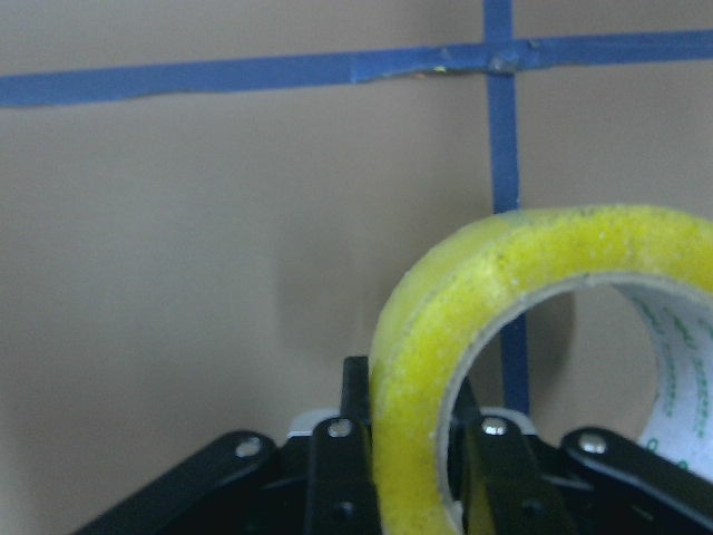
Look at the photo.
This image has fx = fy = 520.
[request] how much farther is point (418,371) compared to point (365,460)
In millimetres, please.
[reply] 26
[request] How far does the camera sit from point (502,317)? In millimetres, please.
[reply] 128
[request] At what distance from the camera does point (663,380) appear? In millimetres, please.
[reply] 182
